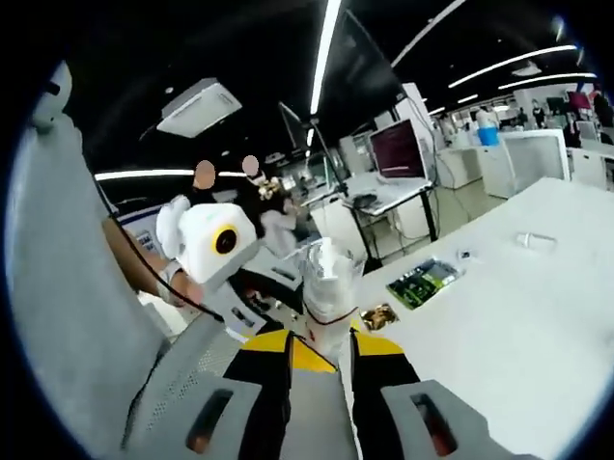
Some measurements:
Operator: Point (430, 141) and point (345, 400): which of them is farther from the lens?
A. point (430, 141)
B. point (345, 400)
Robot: A.
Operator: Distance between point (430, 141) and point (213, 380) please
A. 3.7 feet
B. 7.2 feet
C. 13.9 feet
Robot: C.
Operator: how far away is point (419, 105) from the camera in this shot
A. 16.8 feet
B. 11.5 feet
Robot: B.
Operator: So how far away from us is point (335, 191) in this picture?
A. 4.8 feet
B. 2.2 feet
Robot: A.
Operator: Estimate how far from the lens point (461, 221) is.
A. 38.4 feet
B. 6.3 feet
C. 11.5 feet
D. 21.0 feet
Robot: B.
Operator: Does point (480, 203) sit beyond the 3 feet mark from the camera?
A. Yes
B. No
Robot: A.
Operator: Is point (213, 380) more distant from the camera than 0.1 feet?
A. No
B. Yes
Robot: B.
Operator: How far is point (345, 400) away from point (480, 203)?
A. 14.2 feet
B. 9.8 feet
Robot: B.
